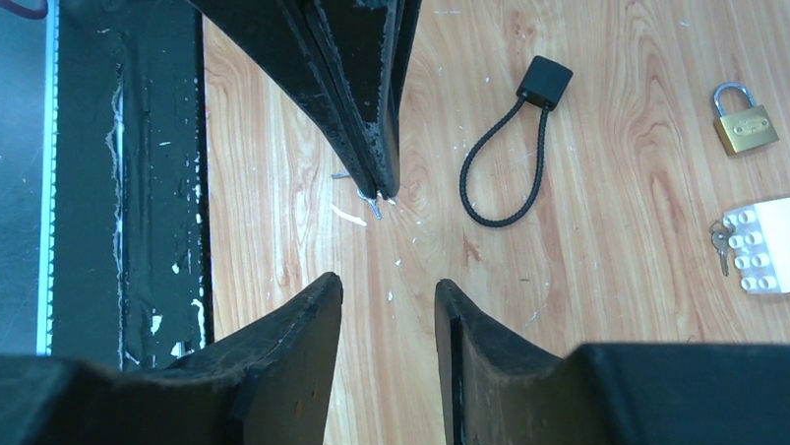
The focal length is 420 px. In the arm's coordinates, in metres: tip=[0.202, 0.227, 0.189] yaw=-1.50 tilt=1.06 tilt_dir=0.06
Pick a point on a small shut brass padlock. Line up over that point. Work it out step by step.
Small shut brass padlock: at (746, 126)
Going straight down, the gripper lands at: (392, 299)
Offset right in the image ≈ 0.276 m
Offset up in the image ≈ 0.131 m
Image right, in the arm's axes = (cos(yaw), sin(yaw)) = (cos(-1.50), sin(-1.50)) = (0.071, -0.997)
Image up, in the arm's axes = (-sin(yaw), cos(yaw)) = (0.997, 0.071)
Move = offset right * image right + offset up * image up = 0.276 * (0.071, -0.997) + 0.131 * (0.997, 0.071) = (0.150, -0.266) m
Goal = tip + move = (0.202, 0.227) + (0.150, -0.266) = (0.352, -0.039) m
Distance to move = sqrt(0.150^2 + (-0.266)^2) = 0.305 m
Lined up before moving (within 0.02 m)? 0.305 >= 0.02, so no
